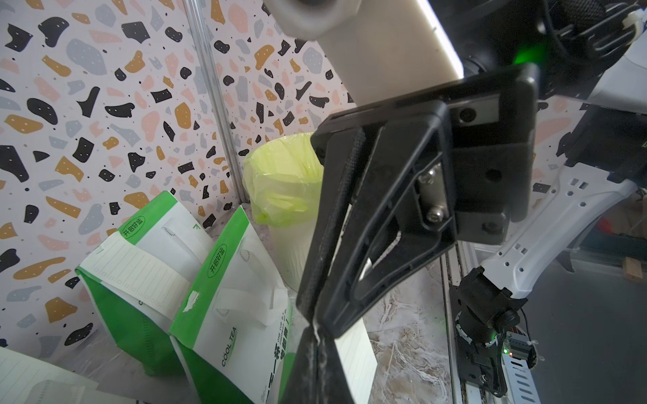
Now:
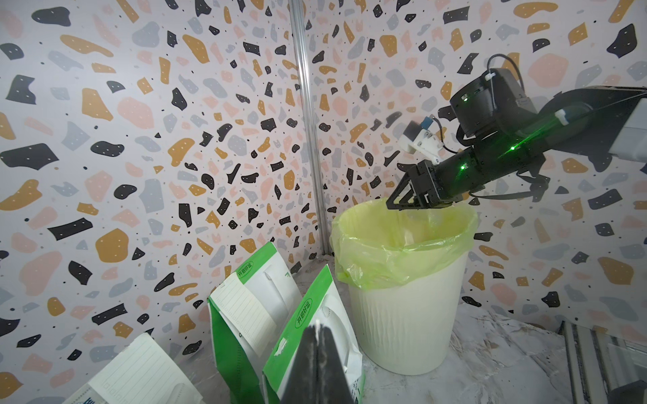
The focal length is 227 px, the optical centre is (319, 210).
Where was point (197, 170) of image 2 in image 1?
[15, 92]
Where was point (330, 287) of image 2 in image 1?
[247, 229]
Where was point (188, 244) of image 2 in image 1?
[31, 207]
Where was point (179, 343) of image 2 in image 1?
[56, 334]
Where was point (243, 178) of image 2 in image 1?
[108, 109]
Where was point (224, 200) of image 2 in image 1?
[83, 141]
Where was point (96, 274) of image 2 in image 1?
out of view
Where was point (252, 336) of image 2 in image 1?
[158, 300]
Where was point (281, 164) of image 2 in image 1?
[168, 93]
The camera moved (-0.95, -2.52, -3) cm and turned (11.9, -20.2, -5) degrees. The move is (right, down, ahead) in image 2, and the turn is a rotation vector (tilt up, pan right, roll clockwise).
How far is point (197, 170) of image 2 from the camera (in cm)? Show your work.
In image 1: (15, 92)
Lens distortion: small, but non-square pixels can throw off triangulation
Depth by eye ≈ 57.4 cm
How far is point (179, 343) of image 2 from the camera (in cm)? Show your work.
In image 1: (56, 334)
Lens distortion: small, but non-square pixels can throw off triangulation
Depth by eye ≈ 59.3 cm
